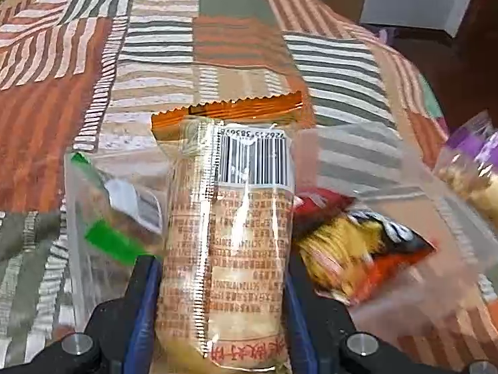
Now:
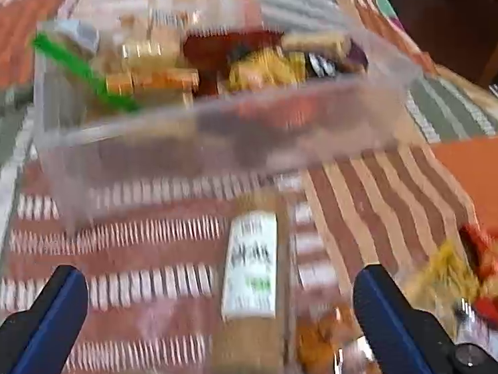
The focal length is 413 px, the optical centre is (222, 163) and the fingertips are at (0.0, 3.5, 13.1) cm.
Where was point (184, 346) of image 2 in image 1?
out of view
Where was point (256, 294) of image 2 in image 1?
out of view
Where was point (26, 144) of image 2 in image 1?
[53, 301]
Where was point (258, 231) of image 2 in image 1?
out of view
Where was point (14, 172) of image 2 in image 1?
[41, 339]
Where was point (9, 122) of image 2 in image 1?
[30, 261]
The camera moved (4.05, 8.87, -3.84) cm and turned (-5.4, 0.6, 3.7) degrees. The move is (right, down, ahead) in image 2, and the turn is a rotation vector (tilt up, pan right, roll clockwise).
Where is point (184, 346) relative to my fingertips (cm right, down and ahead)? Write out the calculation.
Same point in image 1: out of view, so can't triangulate
Depth by eye ≈ 19.3 cm
Right of the camera ≈ -1.9 cm
Down from the camera ≈ 9.3 cm
From the fingertips = (right, down, depth) - fingertips = (-1.9, 9.3, 19.3) - (0.0, 3.5, 13.1) = (-1.9, 5.8, 6.2) cm
Between the fingers? no
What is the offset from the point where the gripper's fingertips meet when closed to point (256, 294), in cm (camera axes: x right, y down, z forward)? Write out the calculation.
Same point in image 1: out of view, so can't triangulate
Depth by eye ≈ 17.9 cm
Right of the camera ≈ 1.5 cm
Down from the camera ≈ 5.9 cm
From the fingertips = (right, down, depth) - fingertips = (1.5, 5.9, 17.9) - (0.0, 3.5, 13.1) = (1.5, 2.4, 4.8) cm
Between the fingers? no
